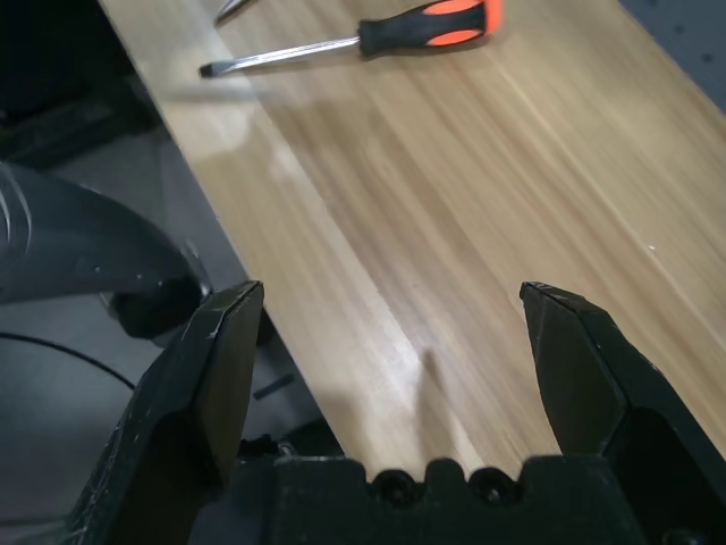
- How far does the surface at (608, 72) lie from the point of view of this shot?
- 10.7 in.
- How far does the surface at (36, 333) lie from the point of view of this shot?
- 32.5 in.
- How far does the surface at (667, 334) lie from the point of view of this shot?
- 8.7 in.
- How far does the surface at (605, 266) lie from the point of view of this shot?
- 9.1 in.
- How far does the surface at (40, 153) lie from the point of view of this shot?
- 33.3 in.
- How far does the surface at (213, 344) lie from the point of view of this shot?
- 3.6 in.
